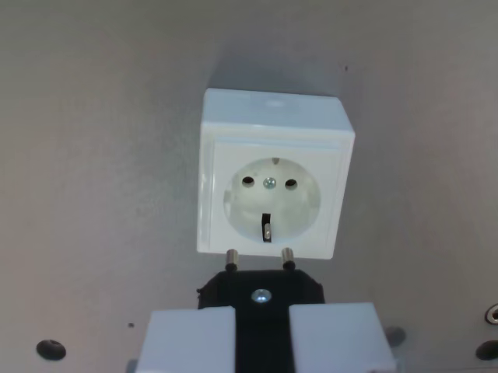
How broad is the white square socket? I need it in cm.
5.8 cm
